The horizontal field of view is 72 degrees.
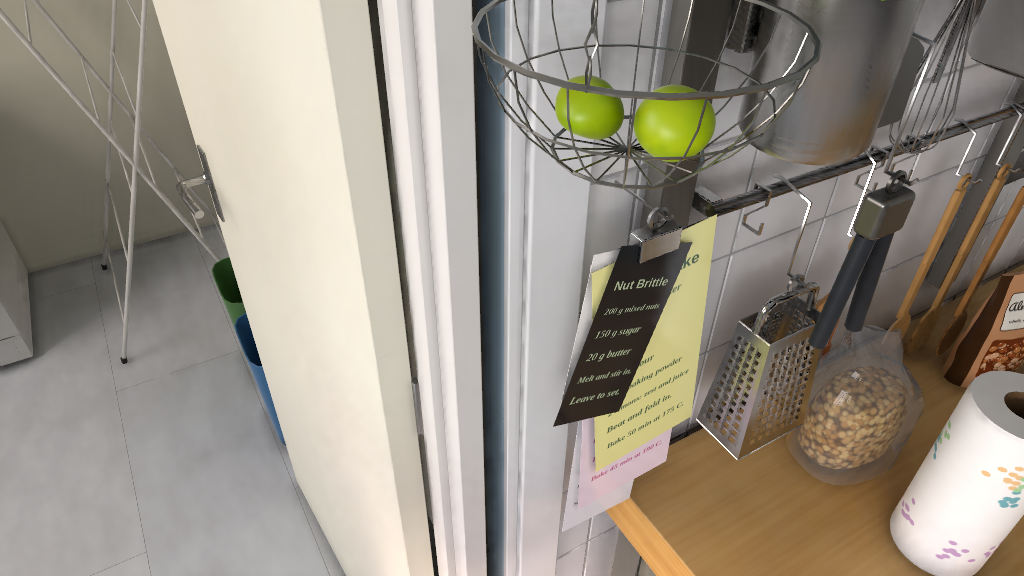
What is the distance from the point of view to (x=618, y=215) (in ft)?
2.16

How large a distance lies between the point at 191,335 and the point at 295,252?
70.53 inches

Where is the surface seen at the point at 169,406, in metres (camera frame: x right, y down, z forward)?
(-1.084, 0.375, 2.219)

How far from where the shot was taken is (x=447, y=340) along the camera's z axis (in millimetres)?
662

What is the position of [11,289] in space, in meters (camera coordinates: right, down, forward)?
(-1.706, 0.005, 2.389)

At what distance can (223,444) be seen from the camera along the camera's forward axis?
210.3 centimetres

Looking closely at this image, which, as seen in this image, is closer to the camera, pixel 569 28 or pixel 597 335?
pixel 569 28

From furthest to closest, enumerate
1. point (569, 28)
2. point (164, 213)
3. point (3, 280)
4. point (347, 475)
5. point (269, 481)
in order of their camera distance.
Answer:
point (164, 213), point (3, 280), point (269, 481), point (347, 475), point (569, 28)

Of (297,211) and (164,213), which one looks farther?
(164,213)

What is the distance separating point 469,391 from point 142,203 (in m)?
2.61

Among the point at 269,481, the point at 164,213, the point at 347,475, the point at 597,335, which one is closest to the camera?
the point at 597,335

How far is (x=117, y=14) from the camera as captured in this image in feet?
7.97

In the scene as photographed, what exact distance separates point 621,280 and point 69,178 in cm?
272.3

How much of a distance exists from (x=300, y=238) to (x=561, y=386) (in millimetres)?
372

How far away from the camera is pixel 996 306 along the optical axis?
3.086 feet

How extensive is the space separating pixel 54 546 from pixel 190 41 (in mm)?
1513

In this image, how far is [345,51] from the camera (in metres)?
0.56

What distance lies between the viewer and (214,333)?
8.157 feet

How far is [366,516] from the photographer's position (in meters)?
1.18

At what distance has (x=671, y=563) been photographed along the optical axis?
2.725 feet

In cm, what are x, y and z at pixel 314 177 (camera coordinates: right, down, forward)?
(-20.0, -11.2, 70.9)

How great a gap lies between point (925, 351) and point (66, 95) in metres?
2.74

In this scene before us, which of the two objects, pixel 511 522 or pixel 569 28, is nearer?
pixel 569 28
